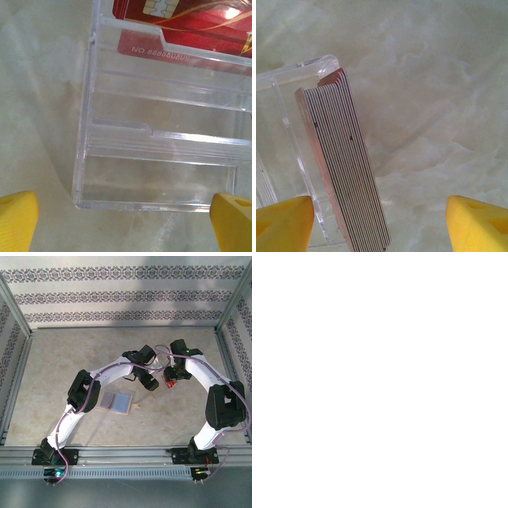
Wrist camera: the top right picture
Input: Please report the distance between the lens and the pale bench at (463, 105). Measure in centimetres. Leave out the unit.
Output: 17.3
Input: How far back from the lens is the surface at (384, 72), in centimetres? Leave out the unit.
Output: 16.0
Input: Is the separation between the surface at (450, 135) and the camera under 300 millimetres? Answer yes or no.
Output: yes
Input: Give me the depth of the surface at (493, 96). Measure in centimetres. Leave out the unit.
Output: 17.4
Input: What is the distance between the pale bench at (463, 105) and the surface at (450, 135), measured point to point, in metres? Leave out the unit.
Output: 0.027
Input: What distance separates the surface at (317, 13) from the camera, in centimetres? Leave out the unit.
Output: 14.7
